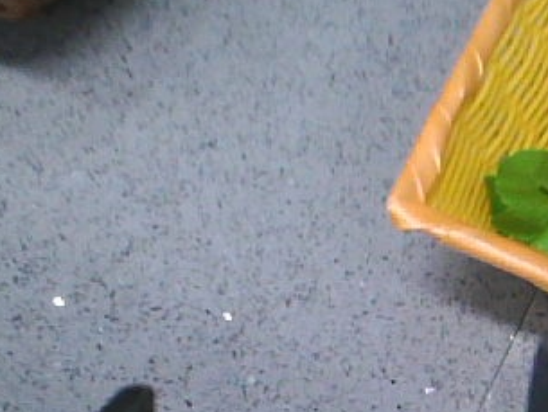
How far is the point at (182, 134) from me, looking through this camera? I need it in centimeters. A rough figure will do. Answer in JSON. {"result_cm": 43}
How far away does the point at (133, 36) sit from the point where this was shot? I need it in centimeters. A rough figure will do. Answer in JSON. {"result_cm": 47}
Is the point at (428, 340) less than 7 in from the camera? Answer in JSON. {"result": false}
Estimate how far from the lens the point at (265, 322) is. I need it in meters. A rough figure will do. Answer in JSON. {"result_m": 0.37}
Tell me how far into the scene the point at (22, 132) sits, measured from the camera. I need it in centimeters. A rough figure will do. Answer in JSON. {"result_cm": 44}
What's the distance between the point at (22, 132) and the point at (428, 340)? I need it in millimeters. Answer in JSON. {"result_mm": 221}
